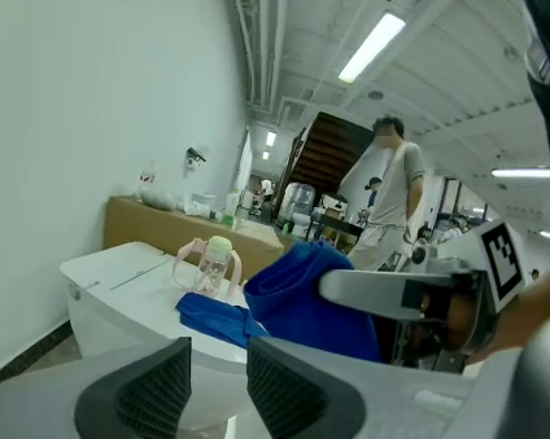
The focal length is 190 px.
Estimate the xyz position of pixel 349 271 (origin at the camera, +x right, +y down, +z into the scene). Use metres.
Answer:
(0.056, 0.037, 0.143)

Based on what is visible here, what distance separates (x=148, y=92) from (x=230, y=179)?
3082mm

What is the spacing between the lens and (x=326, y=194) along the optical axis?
4563mm

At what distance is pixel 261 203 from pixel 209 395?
4865 mm

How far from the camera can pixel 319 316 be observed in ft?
0.485

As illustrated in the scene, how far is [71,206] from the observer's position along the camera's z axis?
48.8cm

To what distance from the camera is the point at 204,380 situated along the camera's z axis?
0.348 m

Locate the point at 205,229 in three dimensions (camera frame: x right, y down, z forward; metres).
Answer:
(-0.273, 0.039, 0.742)

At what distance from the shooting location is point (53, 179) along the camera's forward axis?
0.387 m

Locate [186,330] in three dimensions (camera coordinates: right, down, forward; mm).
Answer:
(-190, 253, 366)

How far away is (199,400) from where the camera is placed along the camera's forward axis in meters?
0.366

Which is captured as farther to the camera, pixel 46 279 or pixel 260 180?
pixel 260 180

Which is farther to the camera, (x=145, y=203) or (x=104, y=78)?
(x=145, y=203)

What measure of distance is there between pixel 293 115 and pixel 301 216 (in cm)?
206.5

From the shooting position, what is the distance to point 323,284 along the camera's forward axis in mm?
150

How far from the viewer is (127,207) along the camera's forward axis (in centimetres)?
70.4

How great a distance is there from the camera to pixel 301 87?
3.143 metres

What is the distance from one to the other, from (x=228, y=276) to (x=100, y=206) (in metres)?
0.664

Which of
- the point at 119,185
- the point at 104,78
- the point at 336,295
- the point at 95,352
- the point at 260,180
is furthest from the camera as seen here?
the point at 260,180

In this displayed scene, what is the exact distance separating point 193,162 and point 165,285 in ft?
4.420

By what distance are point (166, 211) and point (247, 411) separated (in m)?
0.949

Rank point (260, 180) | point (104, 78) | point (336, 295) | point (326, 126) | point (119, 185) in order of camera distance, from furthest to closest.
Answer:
point (260, 180)
point (326, 126)
point (119, 185)
point (104, 78)
point (336, 295)
